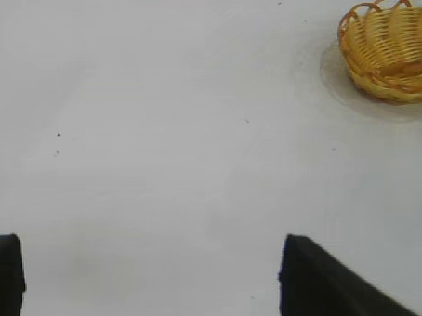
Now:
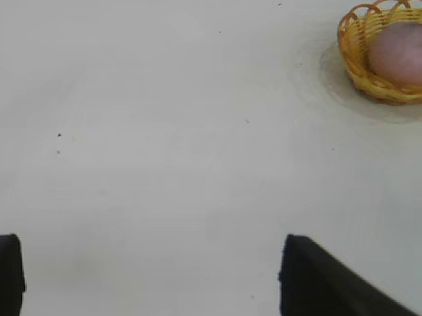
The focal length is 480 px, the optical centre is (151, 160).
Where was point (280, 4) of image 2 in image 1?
[280, 3]
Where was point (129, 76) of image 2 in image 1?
[129, 75]
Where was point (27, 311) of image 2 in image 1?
[26, 312]
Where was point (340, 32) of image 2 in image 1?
[341, 31]
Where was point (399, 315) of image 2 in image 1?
on the gripper
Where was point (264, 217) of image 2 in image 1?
[264, 216]
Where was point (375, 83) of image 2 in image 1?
[376, 82]
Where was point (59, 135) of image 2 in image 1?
[59, 134]
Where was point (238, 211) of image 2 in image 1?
[238, 211]
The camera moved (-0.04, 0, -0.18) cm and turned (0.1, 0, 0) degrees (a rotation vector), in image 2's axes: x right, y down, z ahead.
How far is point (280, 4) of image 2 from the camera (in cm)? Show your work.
Same point in image 1: (280, 3)
Lens distortion: small
With the camera's turn undone = (280, 3) rotated by (-0.1, 0, 0) degrees = (280, 4)
Parallax in x = 280 − 280 = 0 px, too small to triangulate
Estimated depth ≈ 54.0 cm
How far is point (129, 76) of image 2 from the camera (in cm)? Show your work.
Same point in image 1: (129, 75)
Lens distortion: small
With the camera's turn undone = (129, 75) rotated by (-0.1, 0, 0) degrees = (129, 76)
Parallax in x = 129 − 129 = 0 px, too small to triangulate
Estimated depth ≈ 47.4 cm
